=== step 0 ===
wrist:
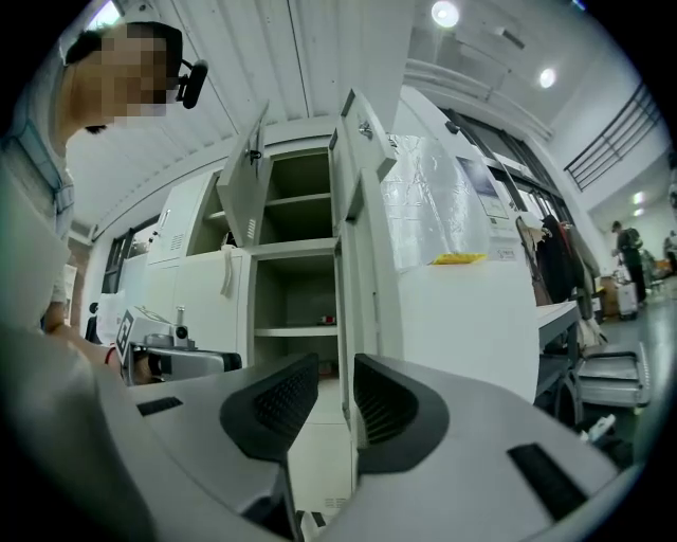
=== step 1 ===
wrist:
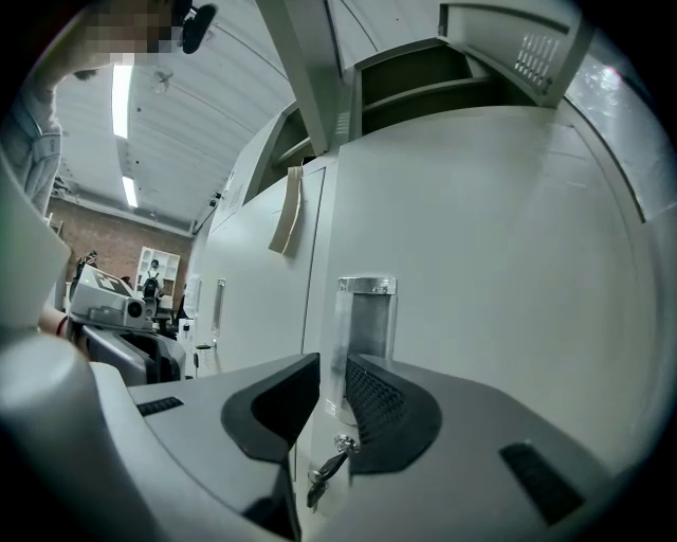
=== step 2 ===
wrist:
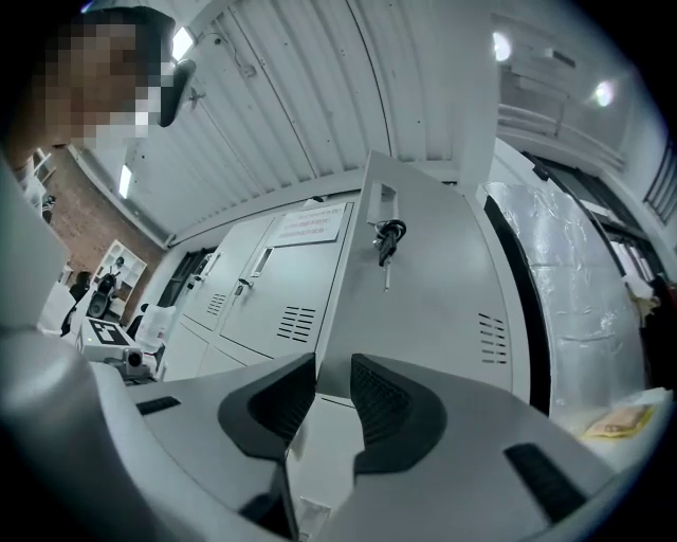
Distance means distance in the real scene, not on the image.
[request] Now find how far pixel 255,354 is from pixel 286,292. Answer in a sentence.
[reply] distance from pixel 286,292 to pixel 255,354 is roughly 13.8 cm
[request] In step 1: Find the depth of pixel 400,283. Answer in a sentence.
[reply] The distance from the camera to pixel 400,283 comes out to 11.5 cm.
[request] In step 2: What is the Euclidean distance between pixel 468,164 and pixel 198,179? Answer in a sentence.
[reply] Pixel 198,179 lies at a distance from pixel 468,164 of about 291.9 cm.
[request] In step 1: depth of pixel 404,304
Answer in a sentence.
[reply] Pixel 404,304 appears at a camera distance of 11.3 cm.
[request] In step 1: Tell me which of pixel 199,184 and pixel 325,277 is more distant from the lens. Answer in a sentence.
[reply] Between pixel 199,184 and pixel 325,277, the object deeper in the scene is pixel 199,184.
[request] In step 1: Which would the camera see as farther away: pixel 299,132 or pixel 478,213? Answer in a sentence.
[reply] Looking at pixel 299,132 and pixel 478,213, the one further back is pixel 299,132.
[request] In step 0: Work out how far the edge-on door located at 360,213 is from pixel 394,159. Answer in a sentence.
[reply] Going straight from the edge-on door located at 360,213 to pixel 394,159 covers 10.0 cm.
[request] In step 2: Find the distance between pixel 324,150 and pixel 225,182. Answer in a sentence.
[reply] The distance separating pixel 324,150 and pixel 225,182 is roughly 133.9 cm.
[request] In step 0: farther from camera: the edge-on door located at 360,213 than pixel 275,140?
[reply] nope
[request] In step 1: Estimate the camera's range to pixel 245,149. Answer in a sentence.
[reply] Looking through the camera, pixel 245,149 is about 53.2 cm away.
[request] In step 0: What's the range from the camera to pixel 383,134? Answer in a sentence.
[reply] Measured from the camera, pixel 383,134 is 22.5 cm away.
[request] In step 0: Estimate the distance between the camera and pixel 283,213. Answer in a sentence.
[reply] From the lens, pixel 283,213 is about 59.8 cm away.
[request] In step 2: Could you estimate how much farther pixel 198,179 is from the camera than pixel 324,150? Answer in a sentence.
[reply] From the camera, pixel 198,179 is more distant than pixel 324,150 by 37.7 cm.
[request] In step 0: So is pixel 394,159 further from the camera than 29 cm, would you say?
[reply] nope
